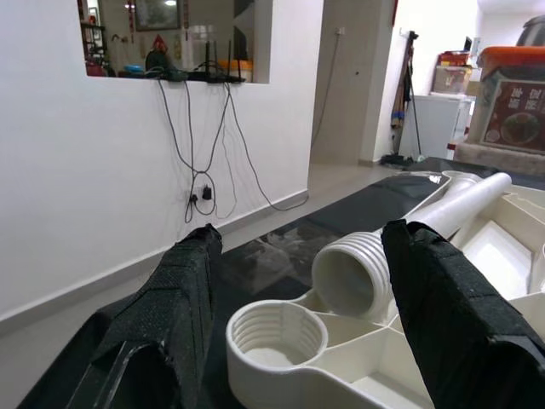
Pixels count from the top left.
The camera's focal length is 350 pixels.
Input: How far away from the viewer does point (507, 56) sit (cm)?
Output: 96.3
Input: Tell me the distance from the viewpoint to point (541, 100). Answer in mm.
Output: 930
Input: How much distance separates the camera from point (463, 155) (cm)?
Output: 103.5
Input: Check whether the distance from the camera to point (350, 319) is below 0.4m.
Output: yep
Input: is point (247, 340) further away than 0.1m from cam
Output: yep
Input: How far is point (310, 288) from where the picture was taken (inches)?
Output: 11.4
